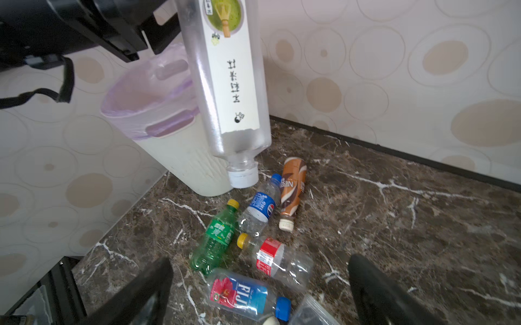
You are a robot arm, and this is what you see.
(1) In a re-render with exponential distance fog, which would show weaker contrast, the frosted bottle at (225, 55) or the green bottle at (216, 239)?
Solution: the green bottle
(2) If the frosted bottle at (225, 55) and the green bottle at (216, 239) were lined up directly in front of the lens without changing how far each is from it, which would be at least partly hidden, the frosted bottle at (225, 55) or the green bottle at (216, 239)?
Solution: the green bottle
